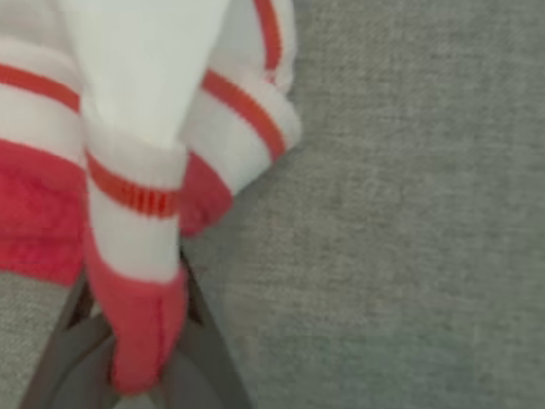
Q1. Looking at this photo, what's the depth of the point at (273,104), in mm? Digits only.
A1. 101

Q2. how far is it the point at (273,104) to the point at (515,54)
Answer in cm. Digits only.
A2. 4.9

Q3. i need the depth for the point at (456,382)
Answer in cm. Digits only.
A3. 10.7

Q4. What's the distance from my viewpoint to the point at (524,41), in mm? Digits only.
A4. 120

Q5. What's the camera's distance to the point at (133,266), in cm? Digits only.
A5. 7.0

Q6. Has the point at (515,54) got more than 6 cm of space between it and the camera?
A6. yes

